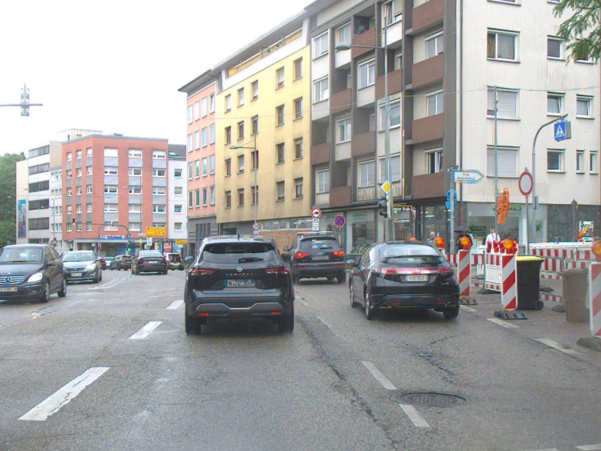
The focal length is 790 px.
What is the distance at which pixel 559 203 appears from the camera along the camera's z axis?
4394 centimetres

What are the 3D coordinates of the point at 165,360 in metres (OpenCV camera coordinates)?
(-1.77, 1.69, 10.29)

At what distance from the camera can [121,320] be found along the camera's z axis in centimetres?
1571

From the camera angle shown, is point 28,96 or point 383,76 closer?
point 28,96

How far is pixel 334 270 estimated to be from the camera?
27382 millimetres

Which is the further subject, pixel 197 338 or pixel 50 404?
pixel 197 338

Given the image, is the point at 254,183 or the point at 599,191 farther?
the point at 254,183

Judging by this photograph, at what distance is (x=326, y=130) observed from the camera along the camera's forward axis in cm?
5566

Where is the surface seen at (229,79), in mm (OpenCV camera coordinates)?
(-6453, -12562, 71823)

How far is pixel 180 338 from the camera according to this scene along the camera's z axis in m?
12.5

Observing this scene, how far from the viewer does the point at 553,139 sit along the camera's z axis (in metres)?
43.4

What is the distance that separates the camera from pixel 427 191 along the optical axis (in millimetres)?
42441

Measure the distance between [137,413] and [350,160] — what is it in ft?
151

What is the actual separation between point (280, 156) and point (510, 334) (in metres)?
49.1

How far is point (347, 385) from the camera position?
865 cm

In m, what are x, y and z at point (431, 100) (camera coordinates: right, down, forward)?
(7.09, -6.46, 43.60)

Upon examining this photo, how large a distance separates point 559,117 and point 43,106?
97.0 feet

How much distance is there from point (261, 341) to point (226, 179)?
5997 cm

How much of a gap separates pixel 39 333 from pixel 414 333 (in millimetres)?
6503

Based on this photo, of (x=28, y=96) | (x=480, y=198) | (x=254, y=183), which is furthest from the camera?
(x=254, y=183)

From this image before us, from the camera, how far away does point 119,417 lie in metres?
6.95

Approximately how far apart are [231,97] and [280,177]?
12.9 meters

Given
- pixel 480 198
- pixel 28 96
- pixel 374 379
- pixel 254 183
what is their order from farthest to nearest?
pixel 254 183, pixel 480 198, pixel 28 96, pixel 374 379
